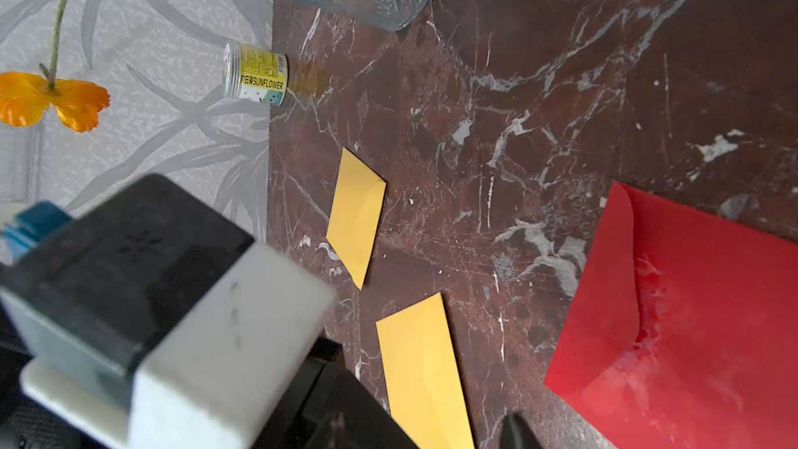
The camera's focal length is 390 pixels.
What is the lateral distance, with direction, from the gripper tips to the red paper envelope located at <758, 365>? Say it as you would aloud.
Right one hundred twenty-four millimetres

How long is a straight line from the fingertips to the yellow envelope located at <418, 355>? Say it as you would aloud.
Two hundred thirty-two millimetres

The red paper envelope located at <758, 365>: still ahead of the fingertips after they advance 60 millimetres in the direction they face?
No

